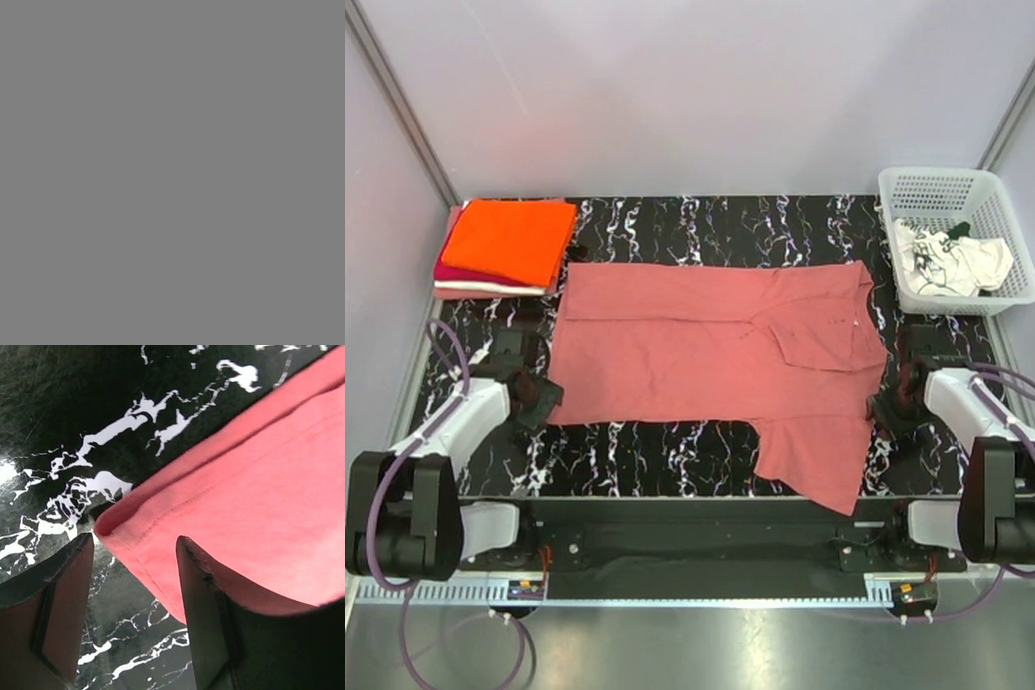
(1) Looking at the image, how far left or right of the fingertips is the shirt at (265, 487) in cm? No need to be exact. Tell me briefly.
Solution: It's 7 centimetres to the right.
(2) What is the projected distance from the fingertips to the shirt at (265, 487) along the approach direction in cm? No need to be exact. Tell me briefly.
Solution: Looks like 4 centimetres.
